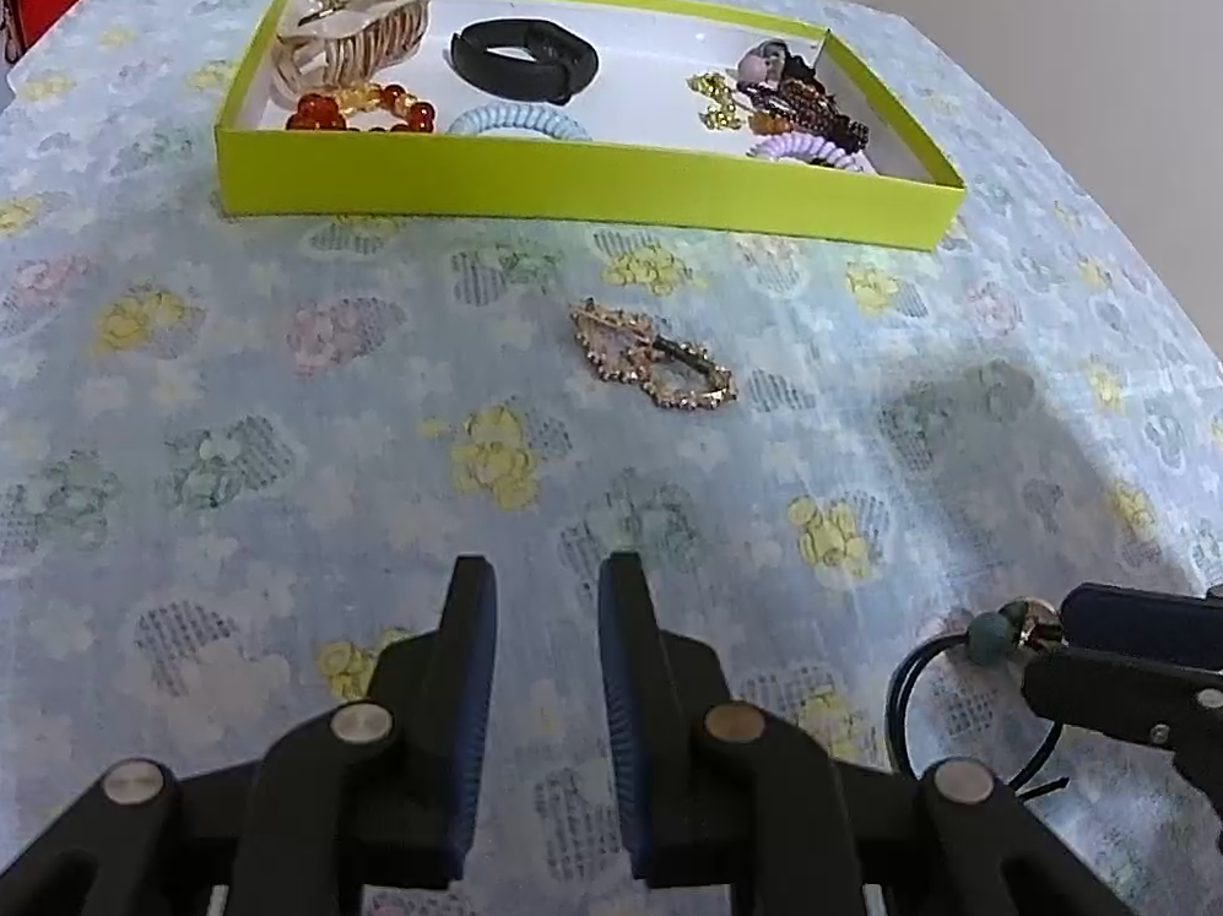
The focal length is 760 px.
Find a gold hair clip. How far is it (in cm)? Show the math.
Location: (624, 345)
Opposite edges: (573, 324), (733, 399)
Size in the image = √((733 − 573)² + (399 − 324)²) = 177 px
Real size ≈ 5.1 cm
Depth = focal length × real size / size in the image = 760 × 5.1 / 177 = 21.9 cm
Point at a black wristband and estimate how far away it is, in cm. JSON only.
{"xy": [563, 63], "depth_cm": 29.2}
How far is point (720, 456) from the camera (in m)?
0.198
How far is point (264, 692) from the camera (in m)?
0.139
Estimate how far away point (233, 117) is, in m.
0.230
